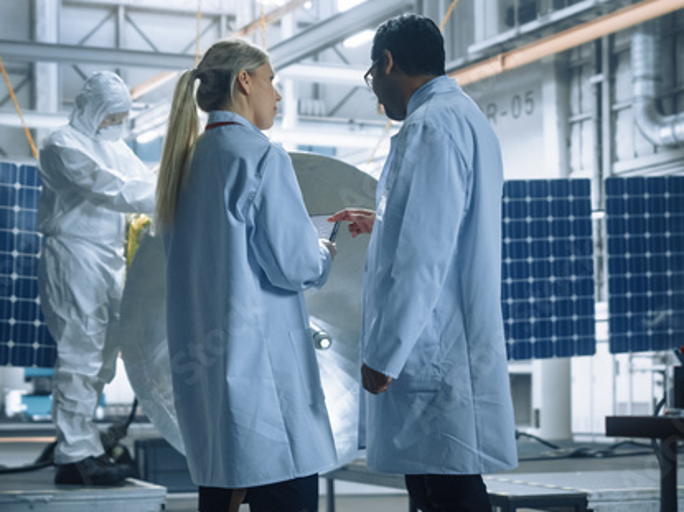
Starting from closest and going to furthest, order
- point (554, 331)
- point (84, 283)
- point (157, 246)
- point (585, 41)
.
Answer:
point (157, 246) < point (84, 283) < point (554, 331) < point (585, 41)

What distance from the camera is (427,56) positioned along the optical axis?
11.6ft

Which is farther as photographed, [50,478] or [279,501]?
[50,478]

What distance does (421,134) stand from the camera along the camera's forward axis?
329 cm

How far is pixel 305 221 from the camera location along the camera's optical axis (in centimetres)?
320

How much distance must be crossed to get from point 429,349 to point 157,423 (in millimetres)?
1556

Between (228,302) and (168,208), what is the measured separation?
1.21 ft

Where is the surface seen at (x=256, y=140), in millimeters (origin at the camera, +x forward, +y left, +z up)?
(3225, 225, 301)

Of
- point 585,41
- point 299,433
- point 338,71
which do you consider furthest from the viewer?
point 338,71

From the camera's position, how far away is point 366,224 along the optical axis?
3717 mm

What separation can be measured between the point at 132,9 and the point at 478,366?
16.6 metres

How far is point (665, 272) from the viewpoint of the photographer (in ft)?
22.2

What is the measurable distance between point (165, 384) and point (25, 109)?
14312mm

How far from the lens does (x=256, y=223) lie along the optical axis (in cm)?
316

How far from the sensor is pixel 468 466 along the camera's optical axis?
10.5ft

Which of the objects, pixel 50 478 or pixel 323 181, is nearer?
pixel 323 181

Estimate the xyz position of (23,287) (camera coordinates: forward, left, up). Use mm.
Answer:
(6136, 1594, -157)

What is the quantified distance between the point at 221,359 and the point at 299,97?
17753 millimetres

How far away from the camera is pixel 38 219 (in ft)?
17.4

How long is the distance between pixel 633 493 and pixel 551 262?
2.37m

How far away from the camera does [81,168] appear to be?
5.06m

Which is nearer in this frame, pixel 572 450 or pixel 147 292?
pixel 147 292

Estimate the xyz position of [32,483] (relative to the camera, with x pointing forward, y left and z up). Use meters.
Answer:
(5.43, 1.38, -1.01)
